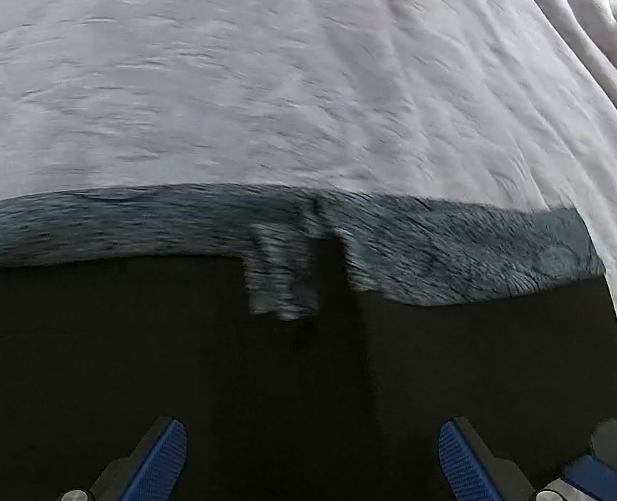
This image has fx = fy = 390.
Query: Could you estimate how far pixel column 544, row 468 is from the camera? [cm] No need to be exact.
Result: Around 13 centimeters
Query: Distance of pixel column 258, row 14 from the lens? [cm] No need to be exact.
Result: Around 22 centimeters
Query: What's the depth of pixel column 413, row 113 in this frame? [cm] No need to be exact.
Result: Around 21 centimeters
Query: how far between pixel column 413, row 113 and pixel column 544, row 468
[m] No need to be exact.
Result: Around 0.21 meters
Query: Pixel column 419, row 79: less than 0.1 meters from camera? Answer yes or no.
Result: No
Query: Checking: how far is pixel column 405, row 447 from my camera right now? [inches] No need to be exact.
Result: Around 5 inches
